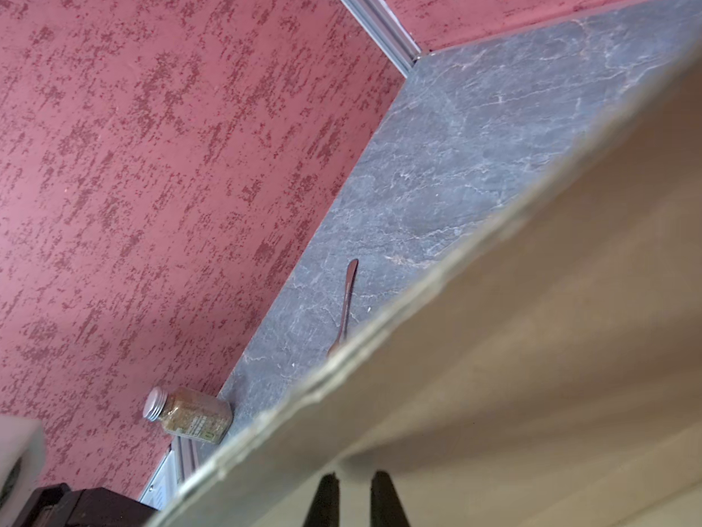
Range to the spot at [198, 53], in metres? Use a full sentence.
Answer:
Along the camera's viewing axis, the spot at [198, 53] is 0.573 m out.
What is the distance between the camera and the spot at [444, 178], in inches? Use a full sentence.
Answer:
The depth of the spot at [444, 178] is 18.2 in.
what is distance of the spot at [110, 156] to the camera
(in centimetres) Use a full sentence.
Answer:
Seen from the camera, the spot at [110, 156] lies at a depth of 55.4 cm.
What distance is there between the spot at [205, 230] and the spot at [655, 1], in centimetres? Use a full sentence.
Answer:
A straight line from the spot at [205, 230] to the spot at [655, 1] would be 61.3 cm long.
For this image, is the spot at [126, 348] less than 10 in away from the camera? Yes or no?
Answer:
No.
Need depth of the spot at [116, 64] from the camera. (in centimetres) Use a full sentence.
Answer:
Measured from the camera, the spot at [116, 64] is 53.1 cm away.
